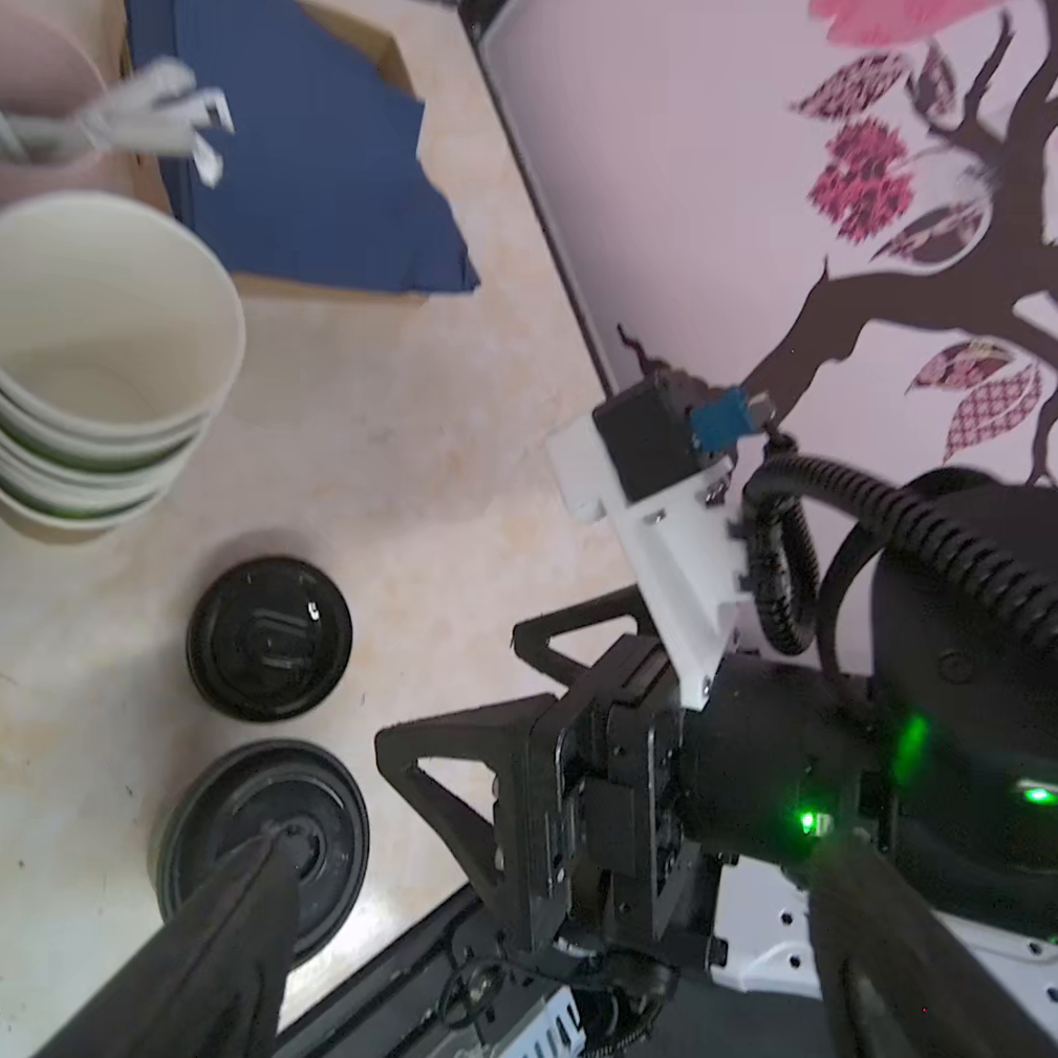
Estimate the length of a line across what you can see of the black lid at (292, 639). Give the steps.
Actual span ~ 9.0 cm
Edge pixels: (187, 639), (351, 639)
Apparent span = 351 - 187 = 164 px
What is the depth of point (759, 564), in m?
0.211
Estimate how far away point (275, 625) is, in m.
0.427
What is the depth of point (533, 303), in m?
0.691
